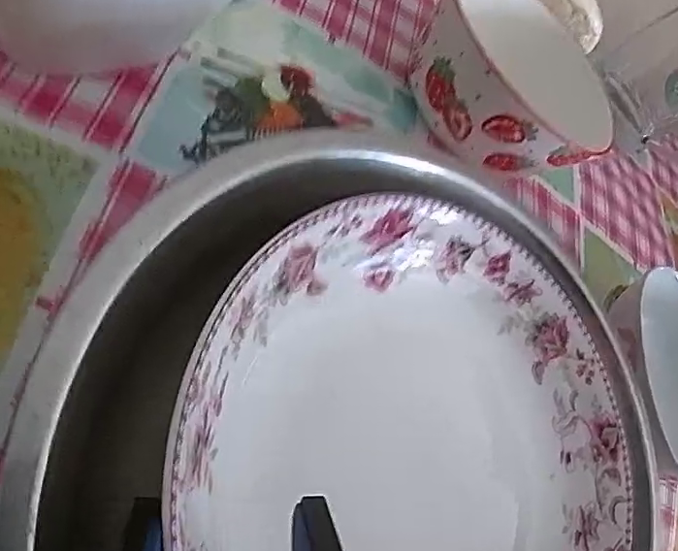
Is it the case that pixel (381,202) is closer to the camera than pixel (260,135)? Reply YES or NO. YES
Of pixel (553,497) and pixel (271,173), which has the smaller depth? Looks like pixel (271,173).
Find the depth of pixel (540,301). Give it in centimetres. Estimated at 21.2 cm.
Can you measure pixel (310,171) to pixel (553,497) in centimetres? Roughly 15.1 cm in a straight line.
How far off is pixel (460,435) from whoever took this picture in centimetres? Its depth is about 19.4 cm.
